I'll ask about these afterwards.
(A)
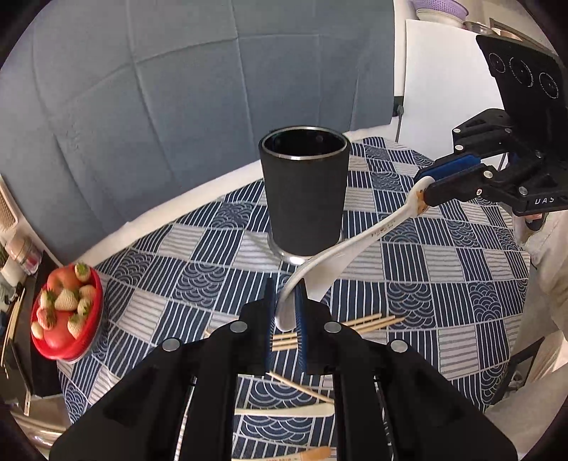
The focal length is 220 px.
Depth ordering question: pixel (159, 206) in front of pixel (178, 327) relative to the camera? No
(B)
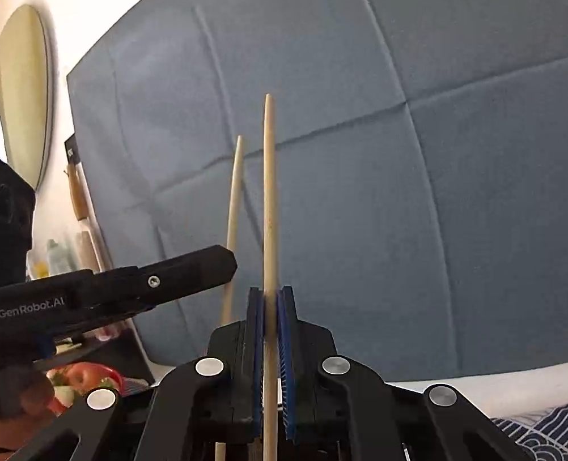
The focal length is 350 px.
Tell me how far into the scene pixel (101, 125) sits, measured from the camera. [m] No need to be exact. 0.53 meters
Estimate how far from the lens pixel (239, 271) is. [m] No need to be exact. 0.45 meters
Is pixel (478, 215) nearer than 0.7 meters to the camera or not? Yes
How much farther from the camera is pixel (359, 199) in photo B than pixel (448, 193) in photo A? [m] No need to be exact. 0.24 meters
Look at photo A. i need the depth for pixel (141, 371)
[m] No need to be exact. 0.05 meters
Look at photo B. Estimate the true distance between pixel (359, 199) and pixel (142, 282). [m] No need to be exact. 0.26 meters
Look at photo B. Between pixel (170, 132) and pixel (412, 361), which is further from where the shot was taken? Pixel (170, 132)
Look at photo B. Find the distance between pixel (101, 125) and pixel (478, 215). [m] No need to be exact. 0.58 meters
